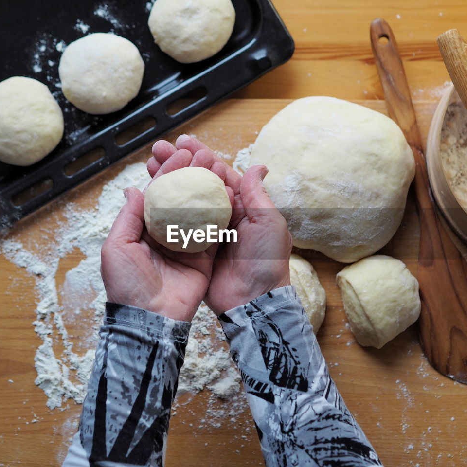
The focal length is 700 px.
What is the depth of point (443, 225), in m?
0.65
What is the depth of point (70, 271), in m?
0.65
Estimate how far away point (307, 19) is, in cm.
68.7
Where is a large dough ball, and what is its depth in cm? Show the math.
Position in the image: (336, 174)
Edges: (290, 103), (381, 246)
Apparent span = √((381 - 290)² + (246 - 103)²) = 169 px
Actual span ≈ 15.0 cm
Distance = focal length · actual span / apparent span = 700 · 15.0 / 169 = 62.1 cm
